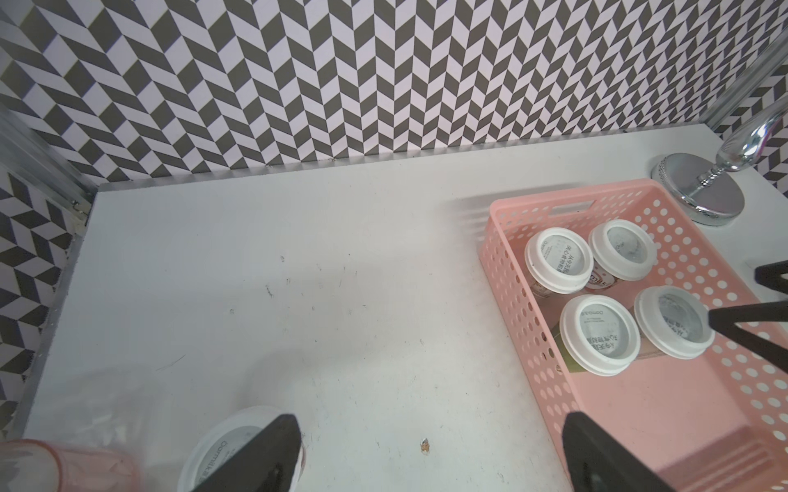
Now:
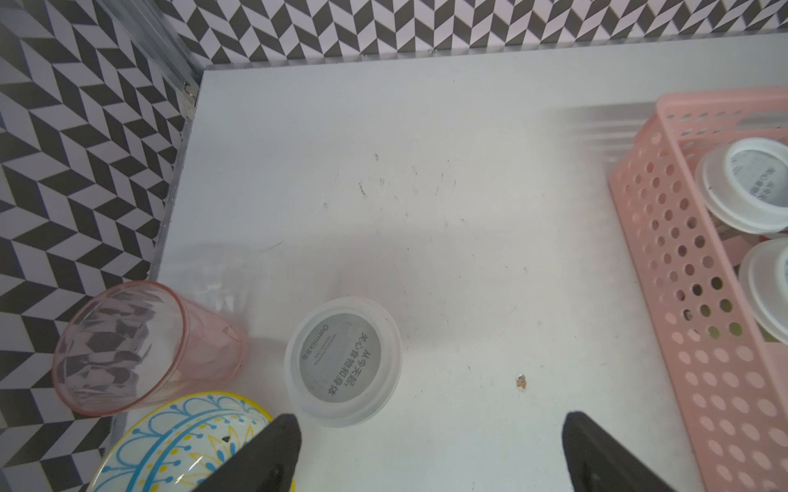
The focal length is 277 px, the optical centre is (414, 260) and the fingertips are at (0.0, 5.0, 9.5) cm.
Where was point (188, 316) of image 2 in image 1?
[65, 466]
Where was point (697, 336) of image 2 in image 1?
[545, 376]
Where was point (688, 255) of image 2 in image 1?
[527, 316]
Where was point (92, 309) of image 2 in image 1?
out of view
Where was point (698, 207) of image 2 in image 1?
[522, 282]
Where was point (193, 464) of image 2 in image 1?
out of view
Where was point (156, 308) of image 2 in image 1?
[21, 464]
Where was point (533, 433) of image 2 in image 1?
out of view
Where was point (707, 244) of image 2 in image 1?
[533, 308]
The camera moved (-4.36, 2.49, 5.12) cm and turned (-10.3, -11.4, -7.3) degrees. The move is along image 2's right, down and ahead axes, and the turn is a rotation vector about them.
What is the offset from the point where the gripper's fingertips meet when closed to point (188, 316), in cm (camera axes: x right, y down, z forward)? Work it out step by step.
Same point in image 1: (65, 466)
Lens distortion: small, but non-square pixels can throw off triangulation
Depth by eye ≈ 16.9 cm
Right of the camera ≈ -14.0 cm
Down from the camera ≈ 3.2 cm
Offset = (right, down, depth) − fingertips = (-14.0, 3.2, 16.9) − (0.0, 5.0, 9.5) = (-14.0, -1.8, 7.4) cm
Between the fingers? no
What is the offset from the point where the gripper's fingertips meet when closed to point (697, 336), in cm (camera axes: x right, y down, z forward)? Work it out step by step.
Same point in image 1: (545, 376)
Lens distortion: small
With the camera's turn undone = (545, 376) rotated by (10.3, 11.4, 7.3) degrees = (594, 350)
Disparity in x = 594 − 697 = -103 px
Pixels from centre = 594 − 414 = 180 px
Depth = (focal length × move right − pixels from centre × move ahead) ÷ disparity = (277 × (-4.36) − 180 × 5.12) ÷ (-103) = (-1207.72 − 921.6) ÷ (-103) = -2129.32 ÷ (-103) = 20.7 cm
Right of the camera ≈ 21.2 cm
Down from the camera ≈ 5.2 cm
Offset = (right, down, depth) − fingertips = (21.2, 5.2, 20.7) − (0.0, 5.0, 9.5) = (21.2, 0.2, 11.2) cm
Between the fingers? no
